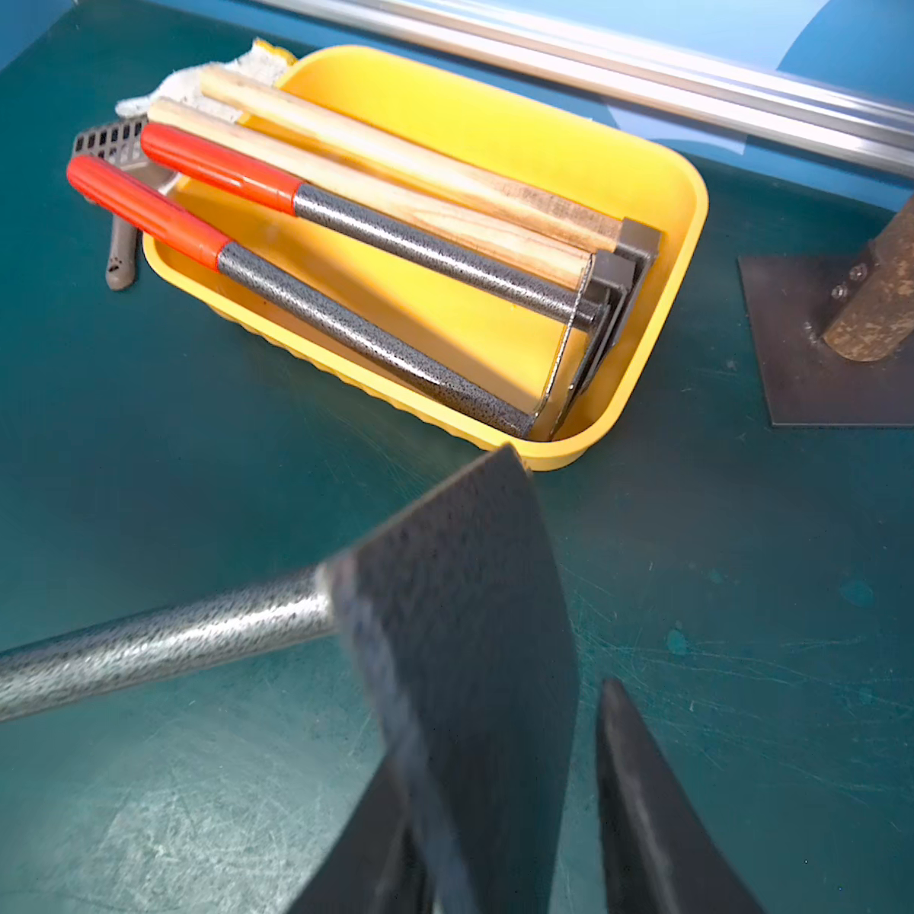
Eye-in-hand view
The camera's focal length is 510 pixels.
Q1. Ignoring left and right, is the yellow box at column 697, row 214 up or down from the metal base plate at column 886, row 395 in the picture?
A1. up

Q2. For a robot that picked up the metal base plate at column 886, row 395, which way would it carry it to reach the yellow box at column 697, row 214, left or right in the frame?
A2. left

